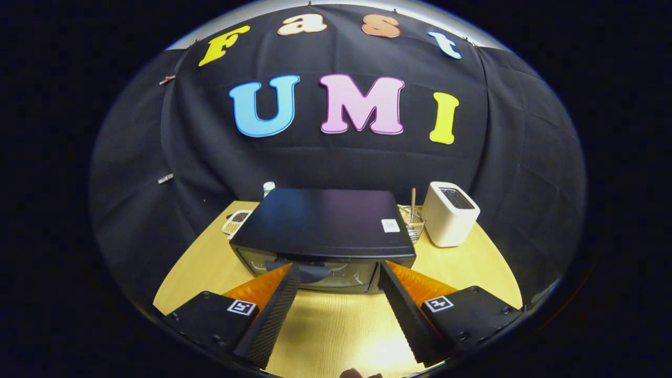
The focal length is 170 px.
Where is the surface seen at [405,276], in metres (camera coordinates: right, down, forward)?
(0.049, 0.071, 0.112)

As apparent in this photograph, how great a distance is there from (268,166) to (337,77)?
0.55 meters

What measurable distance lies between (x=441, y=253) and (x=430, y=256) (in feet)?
0.13

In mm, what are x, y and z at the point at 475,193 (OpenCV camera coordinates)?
(807, -13, 802)

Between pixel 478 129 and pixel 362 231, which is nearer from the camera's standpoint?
pixel 362 231

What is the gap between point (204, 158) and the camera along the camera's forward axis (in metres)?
0.66

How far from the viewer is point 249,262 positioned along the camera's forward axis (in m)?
0.27

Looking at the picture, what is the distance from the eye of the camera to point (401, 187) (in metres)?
0.80

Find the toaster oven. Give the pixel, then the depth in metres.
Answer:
(323, 223), 0.299 metres

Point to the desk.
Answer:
[336, 331]

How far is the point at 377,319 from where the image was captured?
9.28 inches

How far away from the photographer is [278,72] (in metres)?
0.52

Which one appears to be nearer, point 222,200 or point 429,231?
point 429,231

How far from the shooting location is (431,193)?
0.45 m

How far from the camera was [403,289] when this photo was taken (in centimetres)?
9.4

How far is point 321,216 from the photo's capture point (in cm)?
32.0

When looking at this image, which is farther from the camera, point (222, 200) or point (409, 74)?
point (222, 200)

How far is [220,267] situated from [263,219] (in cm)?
24.1

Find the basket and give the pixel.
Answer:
(411, 221)

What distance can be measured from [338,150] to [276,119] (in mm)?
315
